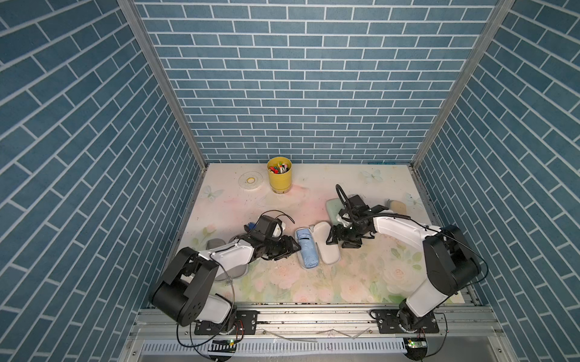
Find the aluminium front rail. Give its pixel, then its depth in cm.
(278, 322), 76.6 cm
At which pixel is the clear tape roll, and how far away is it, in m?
(251, 180), 1.158 m
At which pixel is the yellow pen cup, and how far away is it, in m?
(280, 168), 1.012 m
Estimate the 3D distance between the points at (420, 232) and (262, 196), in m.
0.747
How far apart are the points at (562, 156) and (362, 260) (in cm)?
65.6
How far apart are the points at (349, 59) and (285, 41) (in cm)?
24.9
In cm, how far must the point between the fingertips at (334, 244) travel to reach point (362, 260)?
13.1
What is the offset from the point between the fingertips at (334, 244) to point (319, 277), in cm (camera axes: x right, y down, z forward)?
-6.3, 11.7, -3.6
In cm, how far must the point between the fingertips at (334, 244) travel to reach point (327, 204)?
20.7
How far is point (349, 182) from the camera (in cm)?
116.8
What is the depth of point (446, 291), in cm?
47.7
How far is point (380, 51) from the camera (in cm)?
82.6
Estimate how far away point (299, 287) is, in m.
0.827
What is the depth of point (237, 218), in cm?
102.2
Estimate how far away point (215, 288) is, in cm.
82.5
